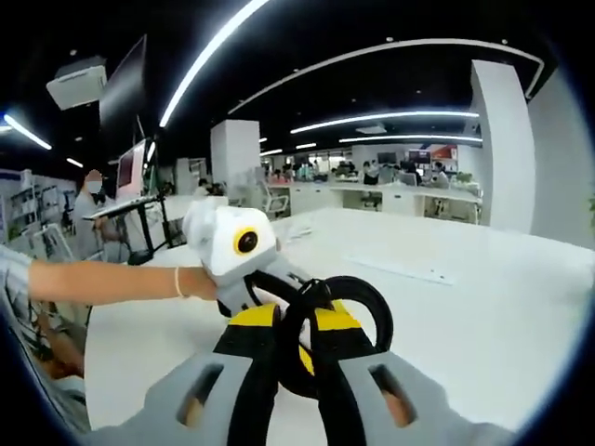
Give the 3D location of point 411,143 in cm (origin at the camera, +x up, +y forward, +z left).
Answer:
(208.4, 421.5, -303.4)

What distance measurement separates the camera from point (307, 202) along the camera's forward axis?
3.083m

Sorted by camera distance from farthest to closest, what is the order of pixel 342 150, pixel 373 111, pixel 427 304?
1. pixel 342 150
2. pixel 373 111
3. pixel 427 304

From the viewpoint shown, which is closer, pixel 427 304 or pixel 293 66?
pixel 427 304

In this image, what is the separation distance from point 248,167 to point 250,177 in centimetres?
55.4

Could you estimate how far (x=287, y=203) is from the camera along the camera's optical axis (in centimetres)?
343.2

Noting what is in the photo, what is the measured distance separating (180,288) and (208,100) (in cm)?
455.3

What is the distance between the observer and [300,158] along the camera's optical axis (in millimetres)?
5351

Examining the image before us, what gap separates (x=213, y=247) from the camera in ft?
0.570

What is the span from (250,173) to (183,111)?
2.353 m

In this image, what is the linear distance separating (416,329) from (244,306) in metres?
0.236

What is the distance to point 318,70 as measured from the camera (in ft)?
8.856

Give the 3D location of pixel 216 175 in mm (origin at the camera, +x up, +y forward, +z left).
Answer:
(1223, 4652, 2035)

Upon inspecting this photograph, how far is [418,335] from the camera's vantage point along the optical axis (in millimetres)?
197

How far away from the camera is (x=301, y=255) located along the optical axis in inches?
20.16

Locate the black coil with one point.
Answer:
(367, 316)

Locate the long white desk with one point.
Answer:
[465,297]

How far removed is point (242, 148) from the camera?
4.501 metres

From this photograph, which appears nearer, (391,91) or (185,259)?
(185,259)
